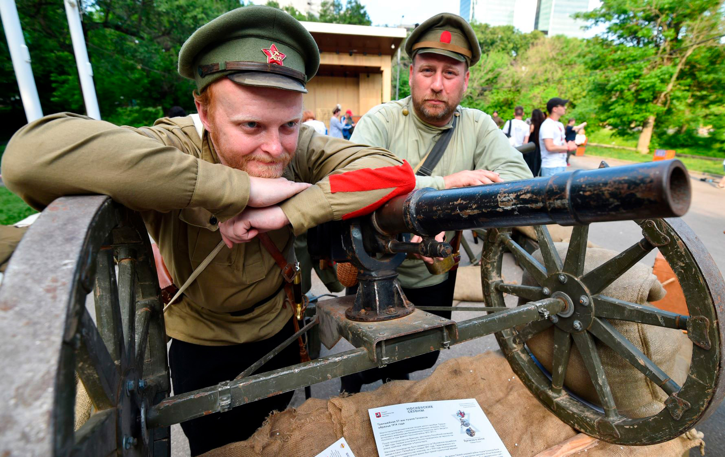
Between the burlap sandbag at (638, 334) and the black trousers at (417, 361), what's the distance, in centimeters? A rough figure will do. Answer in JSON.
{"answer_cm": 65}
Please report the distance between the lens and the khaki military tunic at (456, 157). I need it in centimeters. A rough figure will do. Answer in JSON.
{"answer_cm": 145}
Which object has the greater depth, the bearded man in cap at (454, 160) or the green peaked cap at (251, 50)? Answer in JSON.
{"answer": "bearded man in cap"}
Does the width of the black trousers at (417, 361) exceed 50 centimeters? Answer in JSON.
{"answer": false}
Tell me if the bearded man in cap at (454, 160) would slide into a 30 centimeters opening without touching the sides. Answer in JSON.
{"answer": false}
